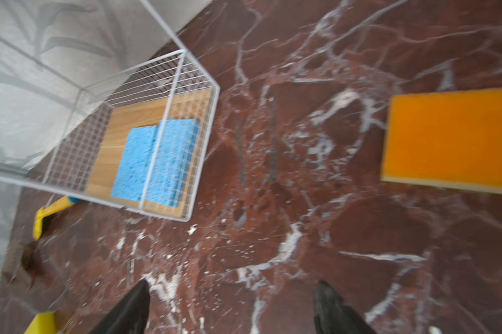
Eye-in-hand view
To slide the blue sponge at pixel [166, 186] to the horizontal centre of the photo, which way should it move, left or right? right
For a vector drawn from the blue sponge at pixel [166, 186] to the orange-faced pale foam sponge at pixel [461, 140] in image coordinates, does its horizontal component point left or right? right
